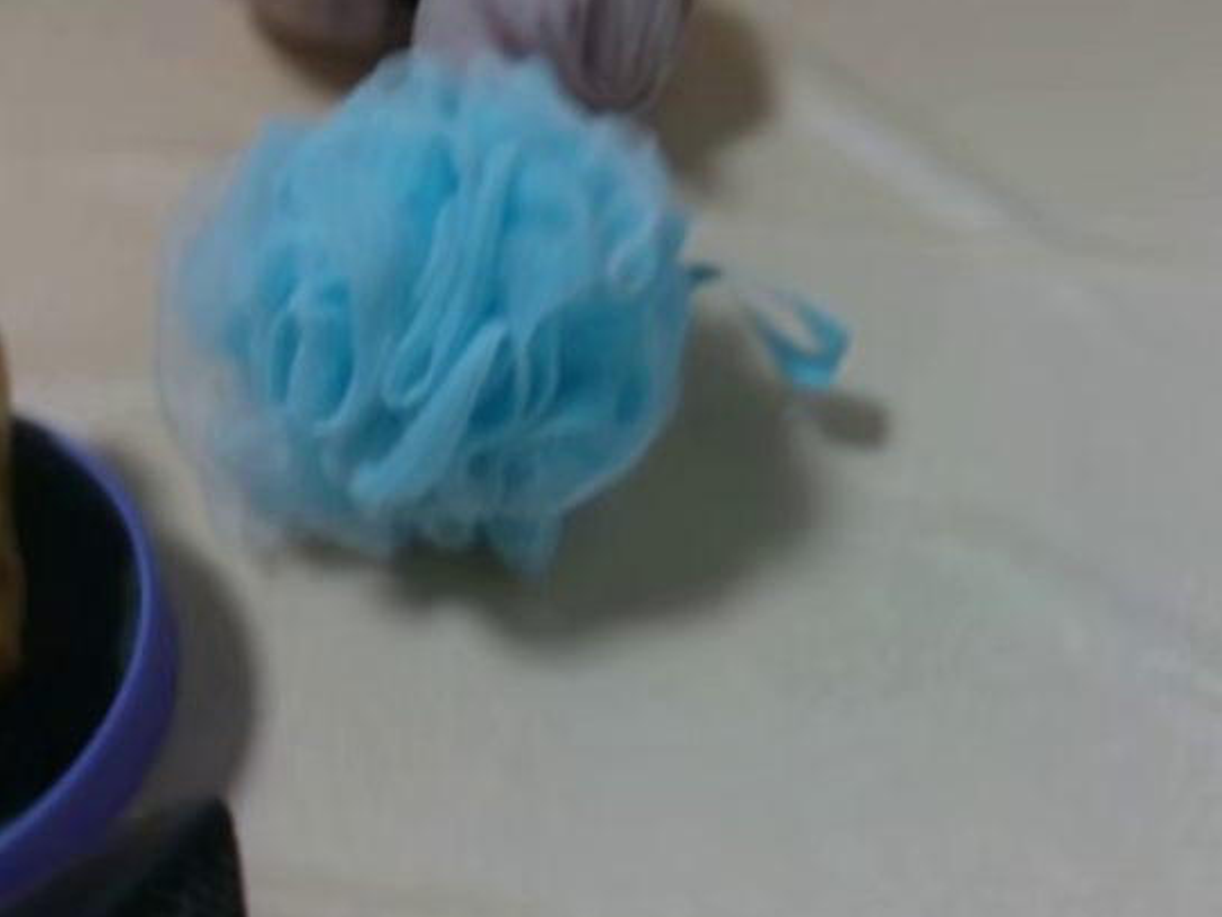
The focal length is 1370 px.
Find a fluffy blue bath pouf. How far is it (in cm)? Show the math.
Location: (428, 297)
Edge pixels: (165, 275), (685, 336)
Apparent span = √((685 − 165)² + (336 − 275)²) = 524 px
Real span ≈ 13.7 cm
Depth = focal length × real span ÷ apparent span = 1370 × 13.7 ÷ 524 = 35.8 cm
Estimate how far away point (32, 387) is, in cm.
42.8
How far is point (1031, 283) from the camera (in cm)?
48.4
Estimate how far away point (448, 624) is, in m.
0.40
